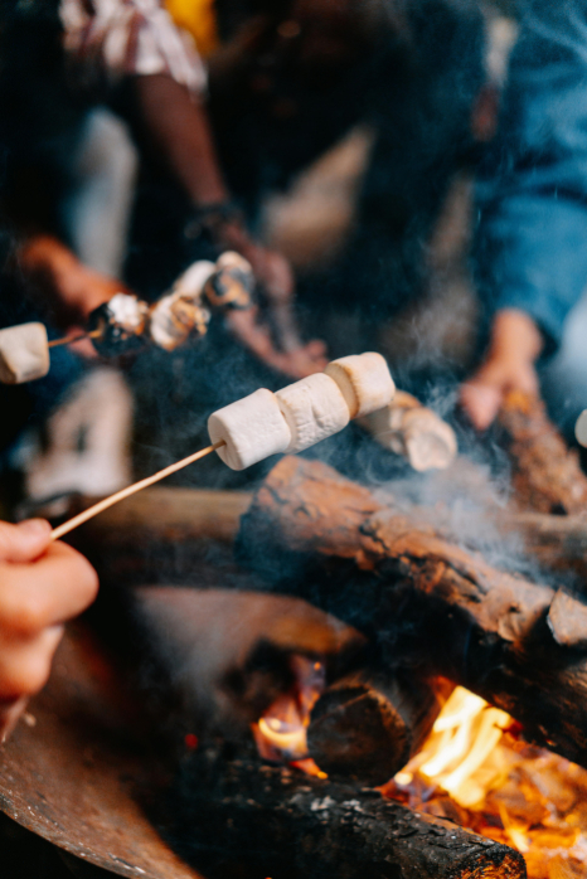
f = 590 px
Along the camera's viewing axis, the thin roasting stick at pixel (130, 491) is 22 cm out.
The photo places the marshmallow on stick at pixel (266, 427) at a depth of 23 cm.
